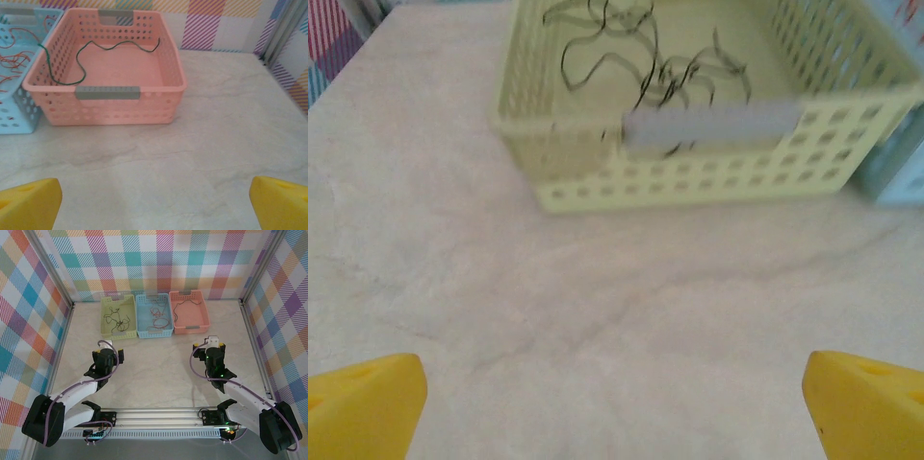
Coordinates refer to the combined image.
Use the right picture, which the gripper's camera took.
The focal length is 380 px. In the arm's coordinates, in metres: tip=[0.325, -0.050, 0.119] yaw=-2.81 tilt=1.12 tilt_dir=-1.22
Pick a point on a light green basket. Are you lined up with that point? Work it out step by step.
Light green basket: pixel (692, 177)
Where the gripper would land if it went straight down: (622, 441)
Error right in the picture: about 0.045 m
Error up in the picture: about 0.126 m
Picture right, in the arm's axes = (cos(yaw), sin(yaw)) = (cos(-2.81), sin(-2.81)) = (-0.946, -0.326)
Picture up, in the arm's axes = (-sin(yaw), cos(yaw)) = (0.326, -0.946)
Move = error right * picture right + error up * picture up = 0.045 * (-0.946, -0.326) + 0.126 * (0.326, -0.946) = (-0.001, -0.134) m
Goal = tip + move = (0.325, -0.050) + (-0.001, -0.134) = (0.324, -0.184) m
Distance to move = sqrt((-0.001)^2 + (-0.134)^2) = 0.134 m
Lined up (within 0.02 m)? 0.134 >= 0.02, so no
